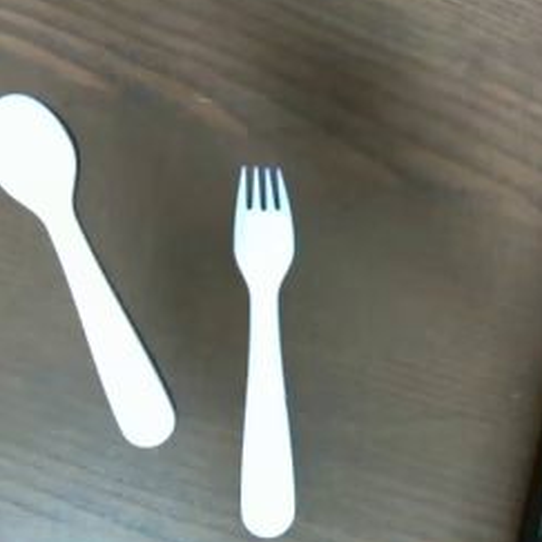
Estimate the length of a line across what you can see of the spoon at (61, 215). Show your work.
Real size: about 16.0 cm
Edges: (2, 97), (171, 434)
Apparent size = sqrt((171 - 2)^2 + (434 - 97)^2) = 377 px
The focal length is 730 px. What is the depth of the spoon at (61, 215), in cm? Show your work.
Distance = focal length * real size / apparent size = 730 * 16.0 / 377 = 31.0 cm
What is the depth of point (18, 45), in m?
0.311
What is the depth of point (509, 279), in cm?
34.0
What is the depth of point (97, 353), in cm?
30.0
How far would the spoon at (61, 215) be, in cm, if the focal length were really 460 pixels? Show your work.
Distance = focal length * real size / apparent size = 460 * 16.0 / 377 = 19.5 cm
